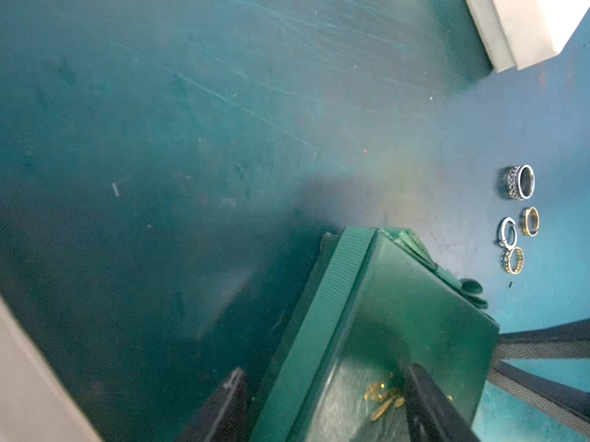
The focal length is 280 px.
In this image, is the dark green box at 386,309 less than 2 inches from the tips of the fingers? yes
